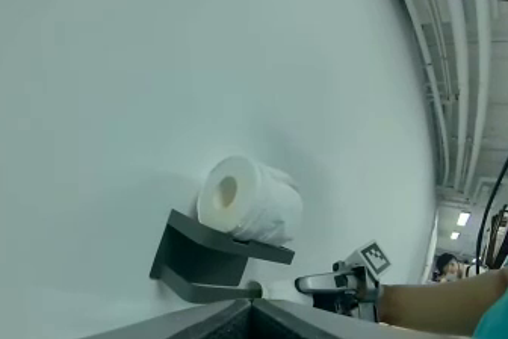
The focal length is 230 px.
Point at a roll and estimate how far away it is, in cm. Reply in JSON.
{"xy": [244, 202], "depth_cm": 24.5}
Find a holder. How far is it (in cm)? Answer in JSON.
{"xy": [203, 256], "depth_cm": 33.0}
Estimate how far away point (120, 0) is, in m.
0.205
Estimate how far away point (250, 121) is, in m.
0.364
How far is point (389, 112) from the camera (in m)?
0.879
